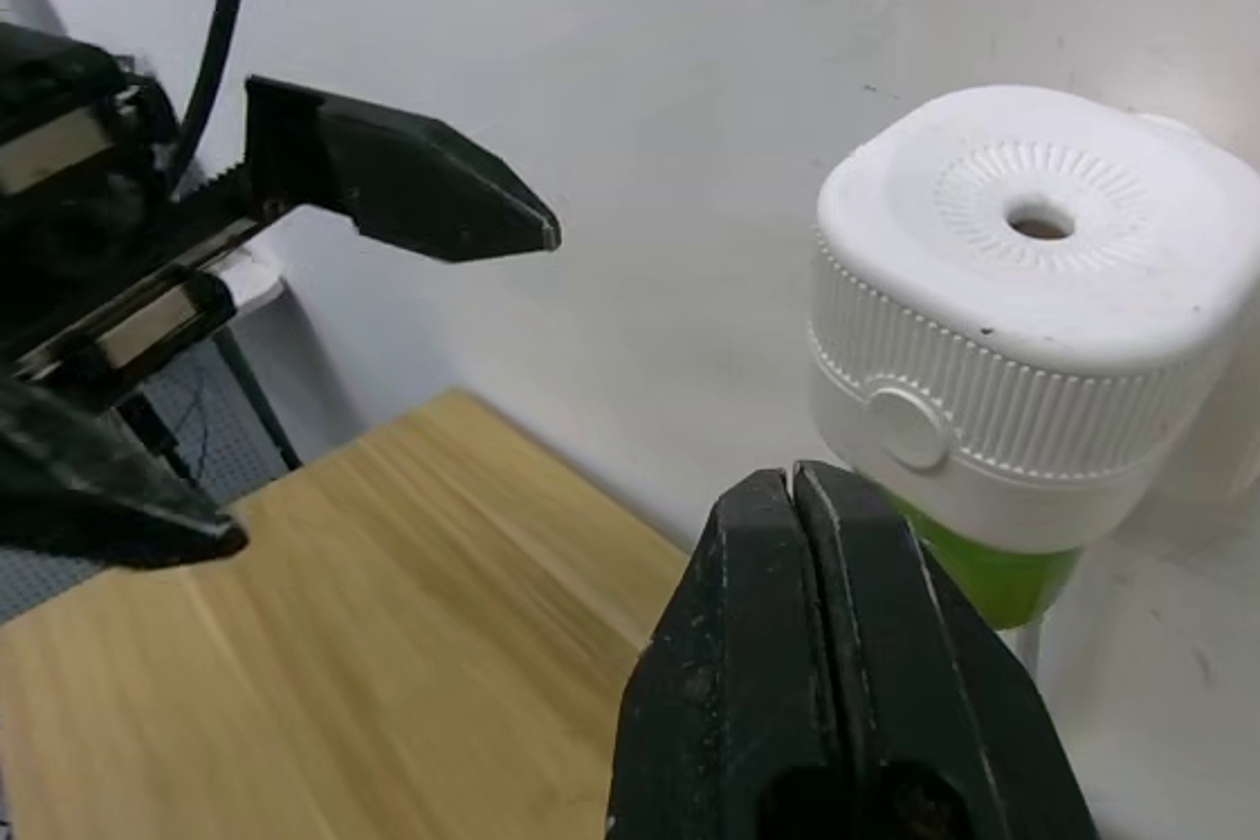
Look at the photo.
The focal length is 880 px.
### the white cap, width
5.6cm.

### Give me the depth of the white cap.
11.3cm.

